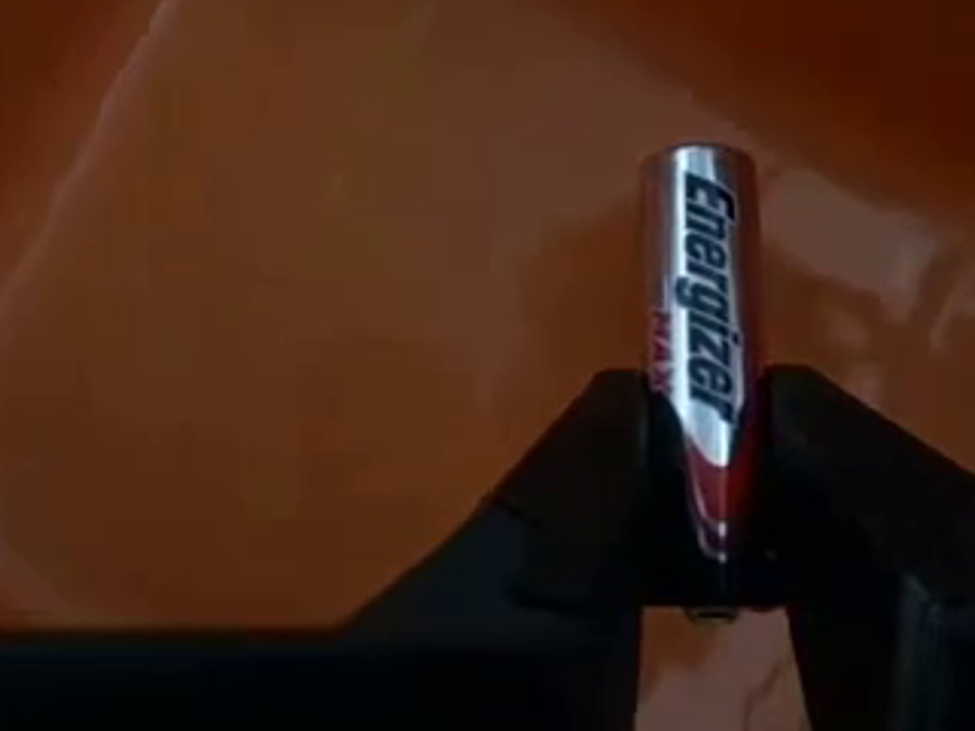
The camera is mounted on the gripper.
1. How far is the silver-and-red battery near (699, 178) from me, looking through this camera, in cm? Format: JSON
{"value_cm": 10.8}
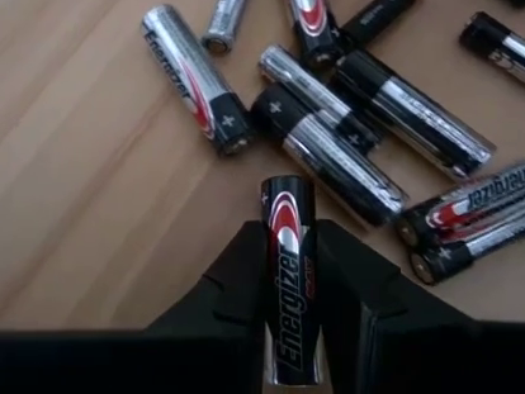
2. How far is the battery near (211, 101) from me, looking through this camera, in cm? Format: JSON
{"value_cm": 11.2}
